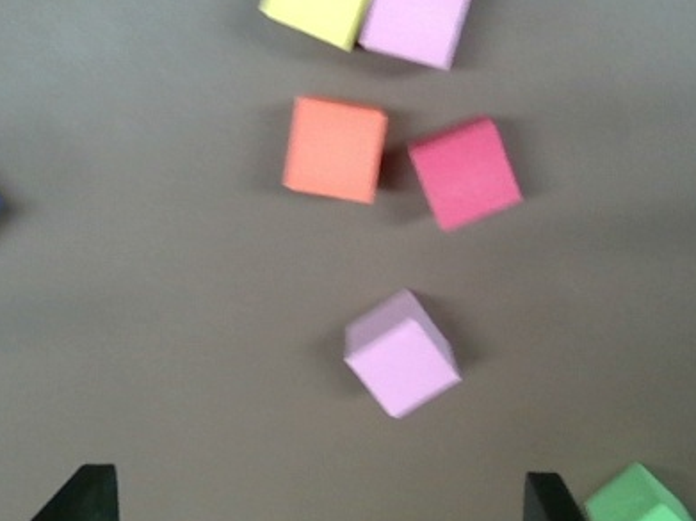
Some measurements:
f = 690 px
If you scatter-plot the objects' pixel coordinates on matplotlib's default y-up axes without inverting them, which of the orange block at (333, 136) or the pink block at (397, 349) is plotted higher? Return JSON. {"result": "the pink block"}
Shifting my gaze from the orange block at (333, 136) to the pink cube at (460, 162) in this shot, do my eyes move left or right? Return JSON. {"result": "right"}
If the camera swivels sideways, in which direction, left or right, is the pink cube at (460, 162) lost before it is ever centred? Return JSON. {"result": "left"}
